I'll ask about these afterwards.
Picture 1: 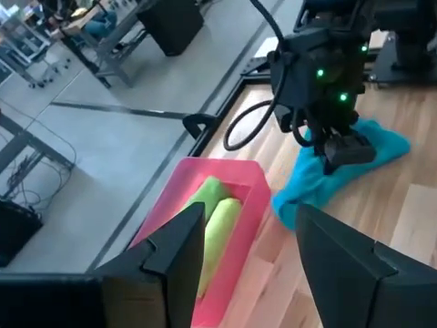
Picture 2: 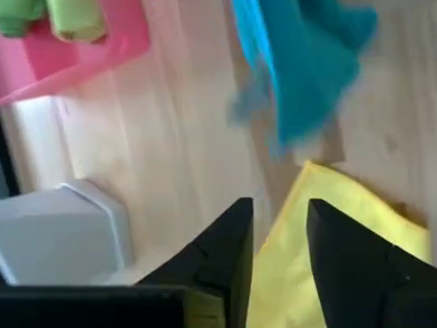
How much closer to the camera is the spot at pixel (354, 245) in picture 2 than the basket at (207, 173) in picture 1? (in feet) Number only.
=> 1.6
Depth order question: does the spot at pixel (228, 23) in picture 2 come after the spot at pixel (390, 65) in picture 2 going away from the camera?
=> yes
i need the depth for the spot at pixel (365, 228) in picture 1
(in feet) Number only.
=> 1.3
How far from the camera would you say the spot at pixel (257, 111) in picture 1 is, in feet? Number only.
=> 2.1
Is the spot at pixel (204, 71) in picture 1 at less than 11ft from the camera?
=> yes
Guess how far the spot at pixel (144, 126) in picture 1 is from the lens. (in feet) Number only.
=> 8.3
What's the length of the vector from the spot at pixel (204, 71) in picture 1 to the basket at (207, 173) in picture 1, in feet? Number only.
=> 7.2
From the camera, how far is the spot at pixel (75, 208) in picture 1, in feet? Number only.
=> 7.5
